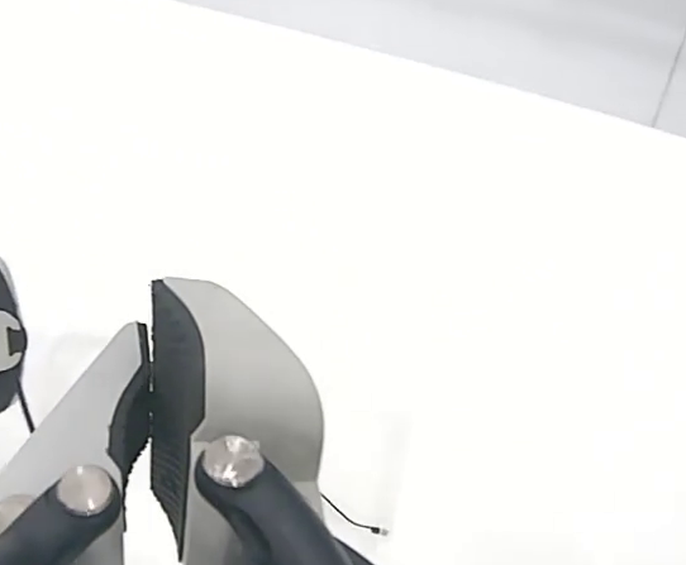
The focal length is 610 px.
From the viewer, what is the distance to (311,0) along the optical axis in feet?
3.885

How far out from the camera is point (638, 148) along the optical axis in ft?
1.378

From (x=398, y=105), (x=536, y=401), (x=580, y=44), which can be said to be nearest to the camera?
(x=536, y=401)

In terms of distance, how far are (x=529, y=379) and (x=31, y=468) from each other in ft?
1.070

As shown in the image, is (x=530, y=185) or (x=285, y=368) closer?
(x=285, y=368)

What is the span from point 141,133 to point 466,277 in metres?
0.246

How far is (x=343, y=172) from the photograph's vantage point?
1.379ft

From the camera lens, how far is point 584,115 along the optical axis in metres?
0.428

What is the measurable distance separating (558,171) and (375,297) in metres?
0.138

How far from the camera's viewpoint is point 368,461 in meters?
0.356

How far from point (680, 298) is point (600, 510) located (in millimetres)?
126

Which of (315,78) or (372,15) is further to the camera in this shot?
(372,15)

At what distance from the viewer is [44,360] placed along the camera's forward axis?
0.373 meters

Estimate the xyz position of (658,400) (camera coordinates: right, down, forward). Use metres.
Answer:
(0.162, 0.063, 0.371)

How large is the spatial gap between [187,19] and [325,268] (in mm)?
238

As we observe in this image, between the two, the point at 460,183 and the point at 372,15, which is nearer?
the point at 460,183

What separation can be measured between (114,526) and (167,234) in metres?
0.348

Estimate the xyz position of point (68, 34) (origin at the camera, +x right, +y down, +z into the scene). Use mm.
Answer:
(-224, -206, 472)

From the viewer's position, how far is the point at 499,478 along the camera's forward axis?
0.355 meters

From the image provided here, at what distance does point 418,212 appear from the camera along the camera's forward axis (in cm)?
40.9

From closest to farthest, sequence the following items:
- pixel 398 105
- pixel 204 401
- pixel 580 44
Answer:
pixel 204 401, pixel 398 105, pixel 580 44

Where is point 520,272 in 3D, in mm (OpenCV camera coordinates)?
(100, -4, 396)

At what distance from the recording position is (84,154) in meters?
0.430
